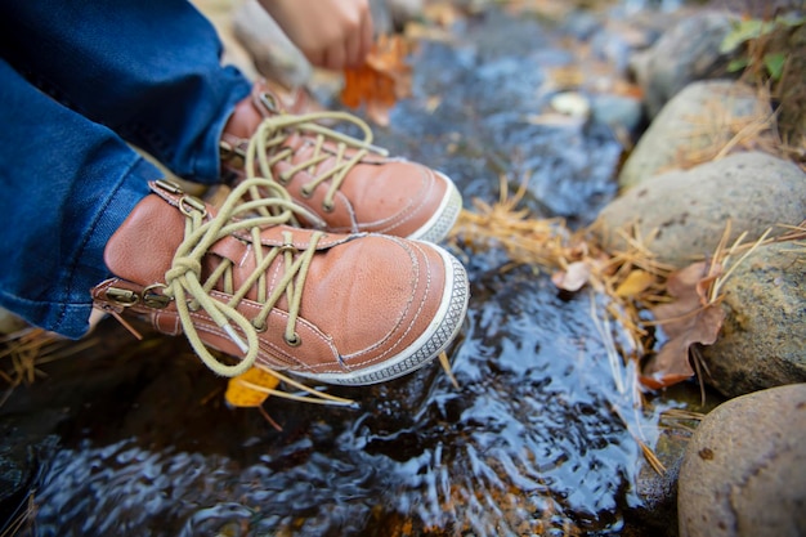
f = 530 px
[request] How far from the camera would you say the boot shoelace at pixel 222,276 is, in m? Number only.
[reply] 0.337
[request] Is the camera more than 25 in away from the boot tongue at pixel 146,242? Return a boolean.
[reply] false
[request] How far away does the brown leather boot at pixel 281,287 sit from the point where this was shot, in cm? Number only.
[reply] 32.8
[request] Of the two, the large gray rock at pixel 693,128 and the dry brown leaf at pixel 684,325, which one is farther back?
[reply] large gray rock
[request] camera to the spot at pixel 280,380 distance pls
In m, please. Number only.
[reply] 0.378
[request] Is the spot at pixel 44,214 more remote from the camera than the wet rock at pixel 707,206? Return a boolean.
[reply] false
